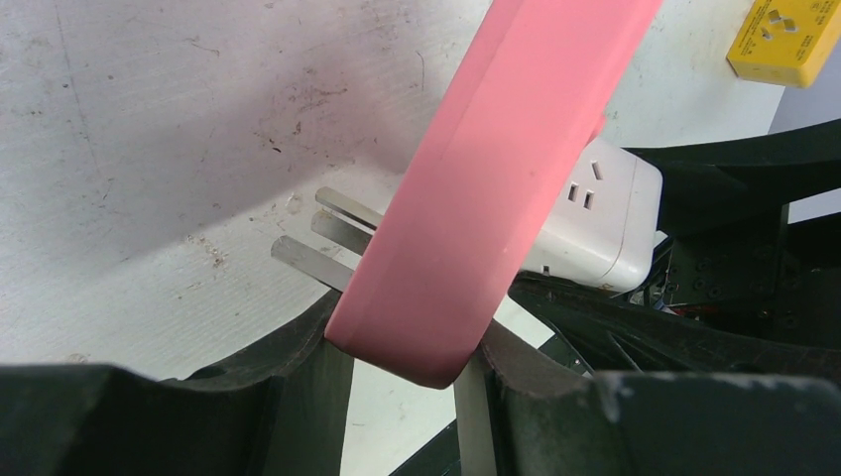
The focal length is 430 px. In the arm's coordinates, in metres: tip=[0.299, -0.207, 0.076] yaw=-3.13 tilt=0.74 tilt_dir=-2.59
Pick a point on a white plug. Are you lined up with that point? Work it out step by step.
White plug: pixel (594, 243)
Going straight down, the gripper lands at: (315, 219)
Offset right in the picture: about 0.057 m
Offset up in the picture: about 0.015 m (as if seen from straight overhead; perspective puts the point's pixel below the landing spot)
Picture right, in the arm's axes = (cos(yaw), sin(yaw)) = (cos(-3.13), sin(-3.13)) = (-1.000, -0.012)
Picture up, in the arm's axes = (-sin(yaw), cos(yaw)) = (0.012, -1.000)
Move = offset right * picture right + offset up * picture up = 0.057 * (-1.000, -0.012) + 0.015 * (0.012, -1.000) = (-0.057, -0.016) m
Goal = tip + move = (0.299, -0.207) + (-0.057, -0.016) = (0.242, -0.223) m
Distance to move = sqrt((-0.057)^2 + (-0.016)^2) = 0.059 m
Lined up (within 0.02 m)? 0.059 >= 0.02, so no
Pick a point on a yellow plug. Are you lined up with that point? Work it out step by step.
Yellow plug: pixel (783, 44)
Going straight down, the gripper lands at: (315, 219)
Offset right in the picture: about 0.426 m
Offset up in the picture: about 0.053 m
Picture right, in the arm's axes = (cos(yaw), sin(yaw)) = (cos(-3.13), sin(-3.13)) = (-1.000, -0.012)
Picture up, in the arm's axes = (-sin(yaw), cos(yaw)) = (0.012, -1.000)
Move = offset right * picture right + offset up * picture up = 0.426 * (-1.000, -0.012) + 0.053 * (0.012, -1.000) = (-0.425, -0.058) m
Goal = tip + move = (0.299, -0.207) + (-0.425, -0.058) = (-0.126, -0.265) m
Distance to move = sqrt((-0.425)^2 + (-0.058)^2) = 0.429 m
Lined up (within 0.02 m)? 0.429 >= 0.02, so no
